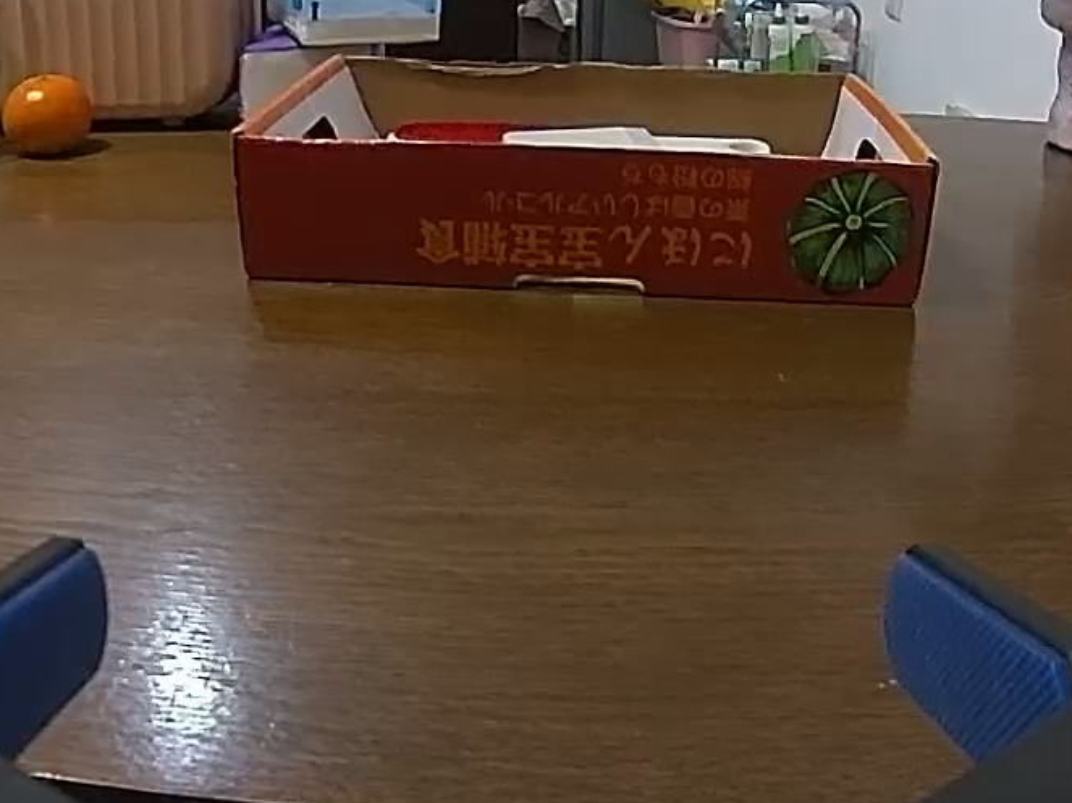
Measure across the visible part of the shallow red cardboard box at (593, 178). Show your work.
Real size ≈ 32.2 cm
Endpoints: (235, 163), (933, 194)
Size in pixels = sqrt((933 - 235)^2 + (194 - 163)^2) = 699 px
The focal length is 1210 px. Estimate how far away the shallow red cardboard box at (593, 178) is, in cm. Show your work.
Depth = focal length * real size / size in pixels = 1210 * 32.2 / 699 = 55.7 cm
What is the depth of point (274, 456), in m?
0.409
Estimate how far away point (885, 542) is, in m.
0.360
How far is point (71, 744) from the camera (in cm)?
26.8
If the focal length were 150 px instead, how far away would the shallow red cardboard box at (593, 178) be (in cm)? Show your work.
Depth = focal length * real size / size in pixels = 150 * 32.2 / 699 = 6.9 cm
